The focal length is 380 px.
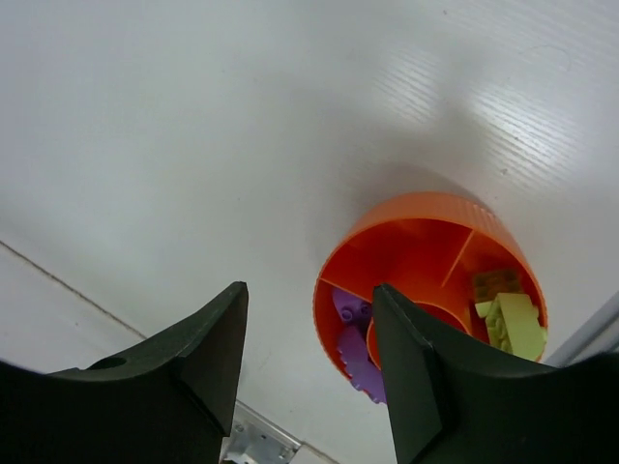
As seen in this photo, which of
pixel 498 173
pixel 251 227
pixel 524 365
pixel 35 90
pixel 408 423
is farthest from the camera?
pixel 35 90

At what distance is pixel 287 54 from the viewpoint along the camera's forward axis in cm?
30.9

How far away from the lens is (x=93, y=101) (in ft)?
1.25

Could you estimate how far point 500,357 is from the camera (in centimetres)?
7.7

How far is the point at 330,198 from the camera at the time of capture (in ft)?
1.11

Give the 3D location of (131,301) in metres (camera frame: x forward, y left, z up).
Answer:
(0.459, 0.225, -0.078)

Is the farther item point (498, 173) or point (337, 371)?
point (337, 371)

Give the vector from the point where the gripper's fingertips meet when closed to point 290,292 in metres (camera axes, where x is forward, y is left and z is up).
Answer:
(0.236, 0.023, -0.034)

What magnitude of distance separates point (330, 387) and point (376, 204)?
0.690 ft

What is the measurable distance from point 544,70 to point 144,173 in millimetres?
363

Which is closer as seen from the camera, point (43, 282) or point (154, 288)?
point (154, 288)

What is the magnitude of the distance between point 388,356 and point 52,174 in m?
0.46

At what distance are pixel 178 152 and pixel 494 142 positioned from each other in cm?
28.2

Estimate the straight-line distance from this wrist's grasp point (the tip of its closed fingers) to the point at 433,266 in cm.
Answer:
13.5

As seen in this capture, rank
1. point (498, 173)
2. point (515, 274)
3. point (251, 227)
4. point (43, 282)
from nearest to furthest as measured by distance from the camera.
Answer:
point (515, 274)
point (498, 173)
point (251, 227)
point (43, 282)

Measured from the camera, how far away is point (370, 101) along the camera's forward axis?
0.989 feet

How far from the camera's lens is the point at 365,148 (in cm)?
31.5

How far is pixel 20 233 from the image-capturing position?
479 mm

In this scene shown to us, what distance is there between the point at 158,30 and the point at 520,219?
348 millimetres

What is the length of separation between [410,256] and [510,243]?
7.3cm

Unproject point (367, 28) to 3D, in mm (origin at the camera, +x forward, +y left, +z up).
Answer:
(285, -38, 157)

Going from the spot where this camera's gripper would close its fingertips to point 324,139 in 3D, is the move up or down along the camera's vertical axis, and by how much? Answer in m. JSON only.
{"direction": "up", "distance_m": 0.104}

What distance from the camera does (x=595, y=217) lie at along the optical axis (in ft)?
0.92

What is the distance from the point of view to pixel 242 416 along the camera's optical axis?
45.8cm

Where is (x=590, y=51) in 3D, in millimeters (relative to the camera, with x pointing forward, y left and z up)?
(249, -181, 123)

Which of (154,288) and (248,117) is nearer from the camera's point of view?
(248,117)

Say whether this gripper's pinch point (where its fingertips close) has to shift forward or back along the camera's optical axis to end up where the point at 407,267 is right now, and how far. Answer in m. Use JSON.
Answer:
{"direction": "forward", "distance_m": 0.122}
